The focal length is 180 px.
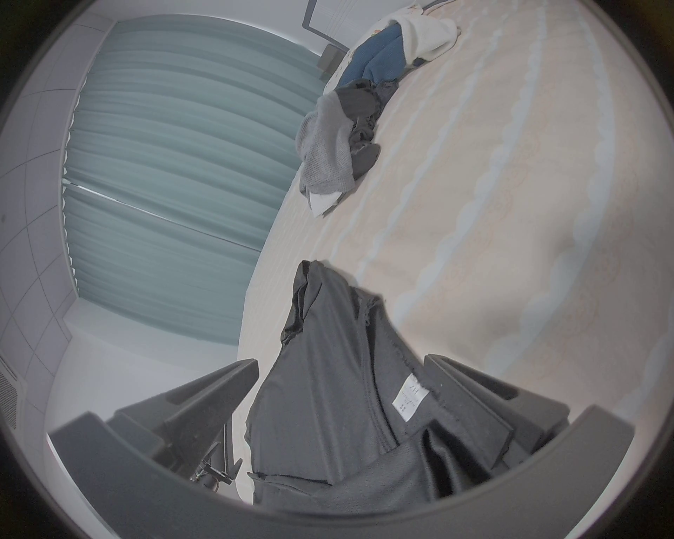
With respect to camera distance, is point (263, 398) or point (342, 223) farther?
point (263, 398)

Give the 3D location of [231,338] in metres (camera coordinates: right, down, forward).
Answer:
(-1.510, 0.996, 2.318)

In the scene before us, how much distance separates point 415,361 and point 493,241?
98mm

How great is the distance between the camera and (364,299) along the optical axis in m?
0.17

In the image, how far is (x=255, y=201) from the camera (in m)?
1.43

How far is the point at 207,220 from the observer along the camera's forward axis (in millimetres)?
1383

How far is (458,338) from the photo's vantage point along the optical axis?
99 mm

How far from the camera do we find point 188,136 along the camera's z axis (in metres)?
0.96

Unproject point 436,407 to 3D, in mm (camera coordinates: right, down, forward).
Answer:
(64, 88, 91)

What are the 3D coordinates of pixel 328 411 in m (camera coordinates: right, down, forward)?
(-0.009, 0.158, 0.173)

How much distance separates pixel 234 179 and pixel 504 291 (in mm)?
1692

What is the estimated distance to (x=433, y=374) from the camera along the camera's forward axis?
82mm

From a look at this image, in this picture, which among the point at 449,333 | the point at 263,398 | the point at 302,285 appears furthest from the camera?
the point at 263,398

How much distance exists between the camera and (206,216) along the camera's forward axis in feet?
4.47

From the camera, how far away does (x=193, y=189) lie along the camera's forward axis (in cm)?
120.3

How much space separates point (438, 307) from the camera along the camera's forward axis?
0.12m

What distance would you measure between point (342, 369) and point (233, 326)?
8.362ft

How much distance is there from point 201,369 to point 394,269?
8.867 feet

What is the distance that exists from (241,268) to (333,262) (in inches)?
69.90

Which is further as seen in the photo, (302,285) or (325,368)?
(302,285)

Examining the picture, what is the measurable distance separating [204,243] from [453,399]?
196.0 centimetres

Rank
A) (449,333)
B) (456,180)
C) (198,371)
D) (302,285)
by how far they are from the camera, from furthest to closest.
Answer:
(198,371) > (302,285) > (456,180) > (449,333)

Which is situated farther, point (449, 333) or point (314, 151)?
point (314, 151)
